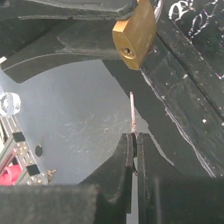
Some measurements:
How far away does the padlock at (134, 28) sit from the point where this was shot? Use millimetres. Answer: 148mm
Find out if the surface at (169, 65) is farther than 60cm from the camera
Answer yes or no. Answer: no
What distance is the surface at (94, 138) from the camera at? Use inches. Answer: 23.2in
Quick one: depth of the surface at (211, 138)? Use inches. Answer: 15.7in
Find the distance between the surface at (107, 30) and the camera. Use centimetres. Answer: 19.2cm
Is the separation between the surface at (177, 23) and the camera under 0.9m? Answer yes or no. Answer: yes
